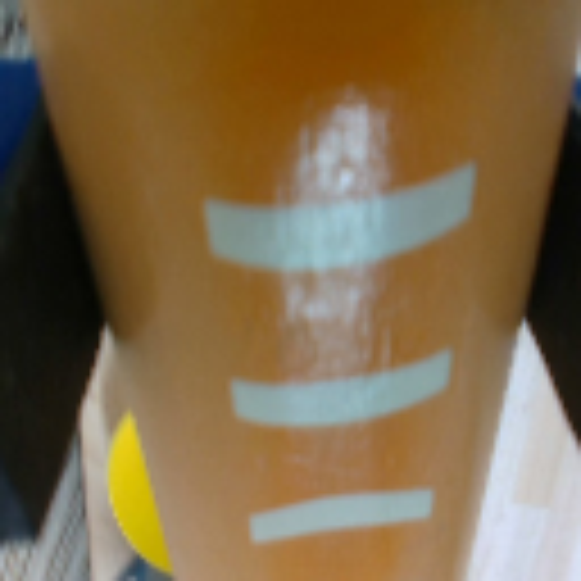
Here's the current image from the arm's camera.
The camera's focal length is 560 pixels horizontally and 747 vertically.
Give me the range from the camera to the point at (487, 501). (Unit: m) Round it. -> The depth is 0.47 m.
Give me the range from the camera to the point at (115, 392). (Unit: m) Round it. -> The depth is 0.45 m.
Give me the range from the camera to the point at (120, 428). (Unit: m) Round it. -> The depth is 0.45 m.
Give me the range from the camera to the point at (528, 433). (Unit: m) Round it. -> The depth is 0.44 m.
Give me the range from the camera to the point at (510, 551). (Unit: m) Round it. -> The depth is 0.49 m.
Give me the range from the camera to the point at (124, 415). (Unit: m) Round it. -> The depth is 0.46 m.
